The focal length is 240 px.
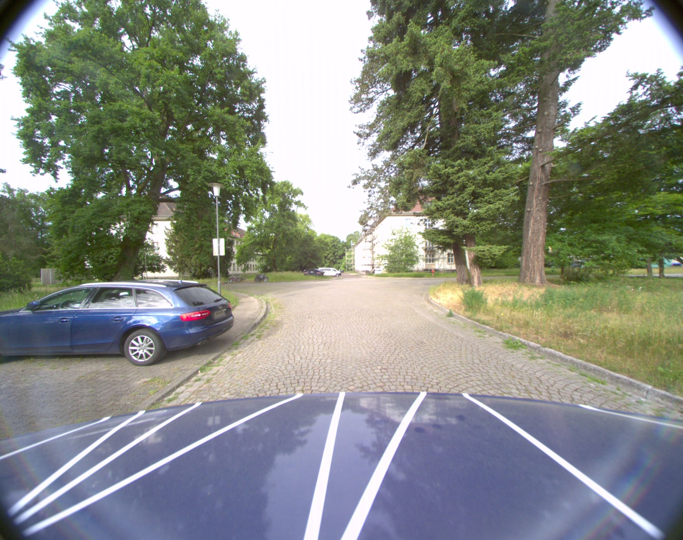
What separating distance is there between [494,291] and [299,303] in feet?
30.0

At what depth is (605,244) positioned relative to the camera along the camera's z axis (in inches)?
361

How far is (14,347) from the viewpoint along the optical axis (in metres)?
4.01

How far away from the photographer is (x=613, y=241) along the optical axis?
8.91 metres

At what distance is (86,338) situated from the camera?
4.02 metres

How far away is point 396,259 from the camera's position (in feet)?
132

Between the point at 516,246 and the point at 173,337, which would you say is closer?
the point at 173,337

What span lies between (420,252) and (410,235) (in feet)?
23.4

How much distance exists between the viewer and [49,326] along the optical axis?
13.3 feet

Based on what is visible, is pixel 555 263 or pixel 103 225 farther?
pixel 103 225

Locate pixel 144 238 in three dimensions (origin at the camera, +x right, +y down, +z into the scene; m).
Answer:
(-15.83, -2.74, 19.16)

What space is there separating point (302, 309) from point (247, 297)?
675 cm

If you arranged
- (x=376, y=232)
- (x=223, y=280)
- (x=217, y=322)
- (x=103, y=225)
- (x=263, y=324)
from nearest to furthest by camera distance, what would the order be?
(x=217, y=322), (x=263, y=324), (x=103, y=225), (x=223, y=280), (x=376, y=232)

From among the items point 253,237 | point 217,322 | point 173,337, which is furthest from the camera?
point 253,237

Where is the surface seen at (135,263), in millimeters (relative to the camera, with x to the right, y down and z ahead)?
(-16165, -710, 18697)

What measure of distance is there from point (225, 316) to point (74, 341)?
229 centimetres

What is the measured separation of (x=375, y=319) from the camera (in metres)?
8.03

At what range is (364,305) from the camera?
423 inches

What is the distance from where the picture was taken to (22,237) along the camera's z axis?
55302mm

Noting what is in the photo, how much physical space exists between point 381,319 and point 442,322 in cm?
192

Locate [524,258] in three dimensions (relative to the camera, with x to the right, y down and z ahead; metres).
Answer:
(8.97, -0.68, 11.82)

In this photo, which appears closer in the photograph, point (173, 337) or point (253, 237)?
point (173, 337)

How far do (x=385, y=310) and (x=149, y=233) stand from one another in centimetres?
1627
